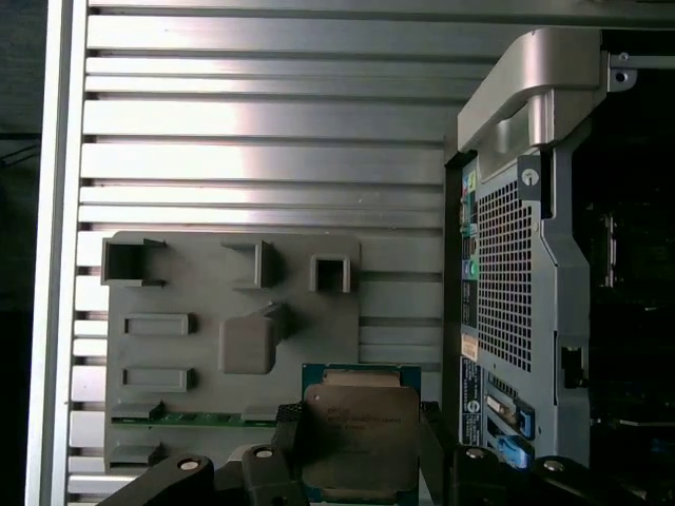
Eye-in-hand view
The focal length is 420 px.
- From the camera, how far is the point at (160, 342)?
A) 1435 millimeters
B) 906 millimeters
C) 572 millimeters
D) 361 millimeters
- D)
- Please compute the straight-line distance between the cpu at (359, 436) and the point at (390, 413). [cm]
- 1.4 centimeters
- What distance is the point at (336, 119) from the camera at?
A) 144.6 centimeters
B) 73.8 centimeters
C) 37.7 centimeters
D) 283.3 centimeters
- C)
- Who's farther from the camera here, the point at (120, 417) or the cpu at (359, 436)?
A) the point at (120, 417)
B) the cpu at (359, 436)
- A)
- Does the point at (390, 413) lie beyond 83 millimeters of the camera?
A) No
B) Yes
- B)
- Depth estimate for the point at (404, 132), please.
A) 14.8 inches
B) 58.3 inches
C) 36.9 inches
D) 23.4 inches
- A)
